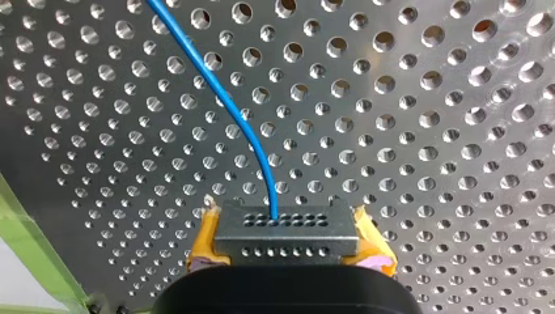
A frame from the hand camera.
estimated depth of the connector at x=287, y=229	114 millimeters
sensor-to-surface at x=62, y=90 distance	220 millimeters
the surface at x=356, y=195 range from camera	228 millimeters
